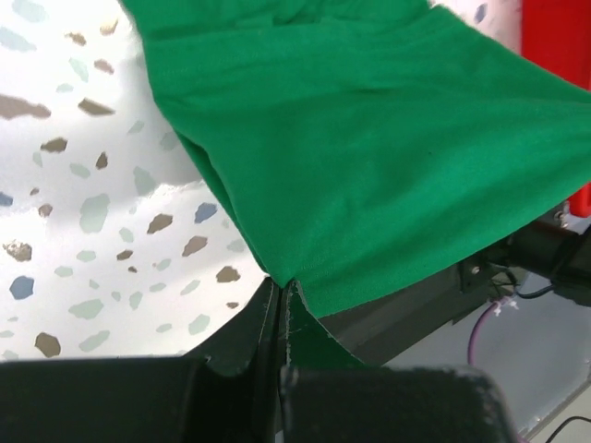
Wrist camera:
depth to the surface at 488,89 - 22.1 cm.
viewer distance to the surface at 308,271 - 15.0 cm.
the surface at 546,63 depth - 34.8 cm.
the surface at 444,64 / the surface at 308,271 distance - 18.4 cm.
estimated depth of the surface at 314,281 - 15.2 cm.
